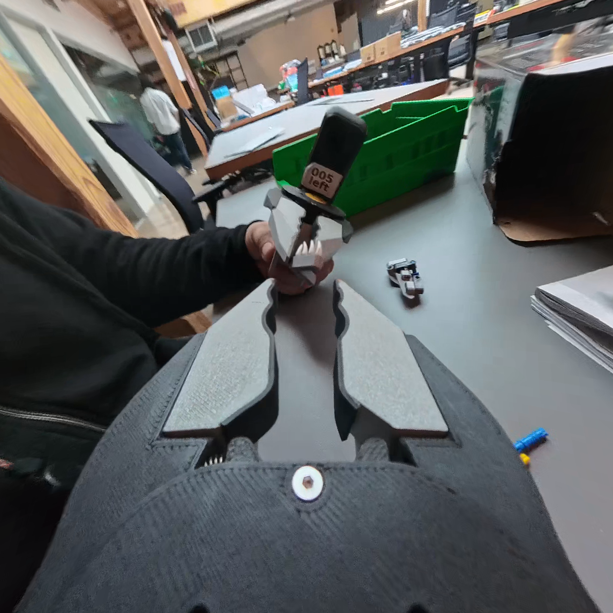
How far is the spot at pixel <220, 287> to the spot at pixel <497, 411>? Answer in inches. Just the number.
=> 12.9
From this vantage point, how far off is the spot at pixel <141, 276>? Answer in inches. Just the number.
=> 14.0
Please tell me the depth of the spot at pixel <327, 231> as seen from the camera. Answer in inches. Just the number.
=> 8.6
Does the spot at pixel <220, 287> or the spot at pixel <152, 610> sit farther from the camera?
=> spot at pixel <220, 287>
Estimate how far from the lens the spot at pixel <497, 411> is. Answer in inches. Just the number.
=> 6.7
